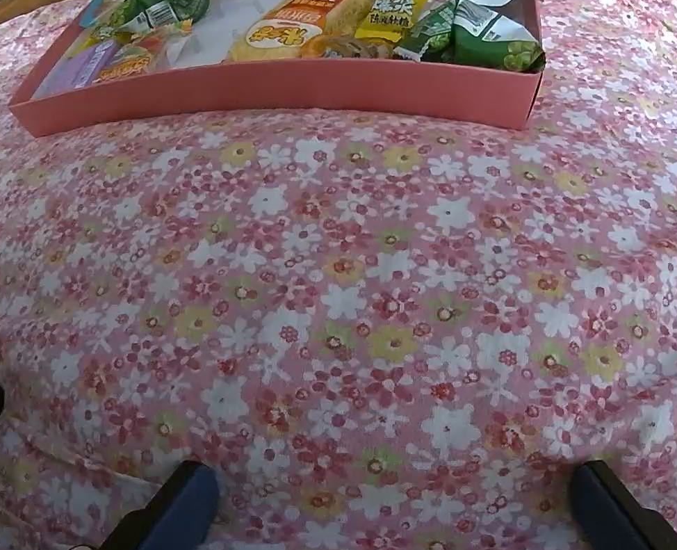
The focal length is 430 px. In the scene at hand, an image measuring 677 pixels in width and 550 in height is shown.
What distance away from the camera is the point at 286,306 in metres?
0.122

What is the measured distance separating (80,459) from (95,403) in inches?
0.70

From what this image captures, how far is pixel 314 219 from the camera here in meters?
0.138

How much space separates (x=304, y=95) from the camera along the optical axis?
0.532ft

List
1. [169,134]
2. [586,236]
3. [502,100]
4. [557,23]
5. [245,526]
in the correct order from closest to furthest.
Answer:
[245,526], [586,236], [502,100], [169,134], [557,23]

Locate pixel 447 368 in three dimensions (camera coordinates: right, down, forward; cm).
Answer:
(2.8, 2.4, 10.7)

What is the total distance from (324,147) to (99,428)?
0.393 feet

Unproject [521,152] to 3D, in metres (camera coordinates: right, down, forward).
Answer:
(0.066, -0.048, 0.145)

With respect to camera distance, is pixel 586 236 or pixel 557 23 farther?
pixel 557 23

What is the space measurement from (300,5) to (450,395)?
0.610 feet

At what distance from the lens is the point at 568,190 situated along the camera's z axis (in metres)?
0.133

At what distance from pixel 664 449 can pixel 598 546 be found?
3.9 centimetres

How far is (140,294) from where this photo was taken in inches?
5.16

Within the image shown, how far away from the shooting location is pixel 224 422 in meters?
0.105

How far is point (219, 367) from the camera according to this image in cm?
11.4

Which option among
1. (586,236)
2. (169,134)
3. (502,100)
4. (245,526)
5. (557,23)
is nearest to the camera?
(245,526)

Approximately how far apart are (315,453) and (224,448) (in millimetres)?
24

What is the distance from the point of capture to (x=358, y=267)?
0.415 feet

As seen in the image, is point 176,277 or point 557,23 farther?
point 557,23

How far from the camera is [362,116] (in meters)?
0.160

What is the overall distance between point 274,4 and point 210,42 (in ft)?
0.148

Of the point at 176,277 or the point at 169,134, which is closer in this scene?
the point at 176,277

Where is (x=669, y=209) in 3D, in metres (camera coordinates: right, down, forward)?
(0.123, -0.031, 0.125)
